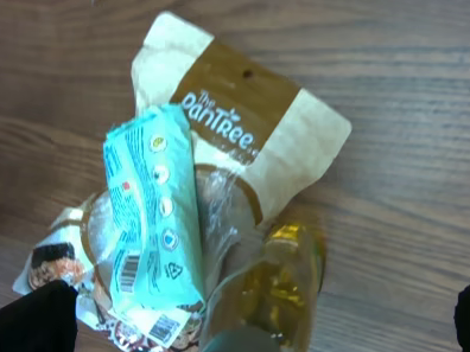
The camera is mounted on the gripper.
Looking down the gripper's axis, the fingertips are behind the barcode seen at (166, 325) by 114 mm.
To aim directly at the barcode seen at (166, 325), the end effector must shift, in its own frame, down.
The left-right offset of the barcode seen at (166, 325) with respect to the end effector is 73 mm left.
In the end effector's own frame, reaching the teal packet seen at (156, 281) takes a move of 70 mm left, 84 mm down and 101 mm forward.
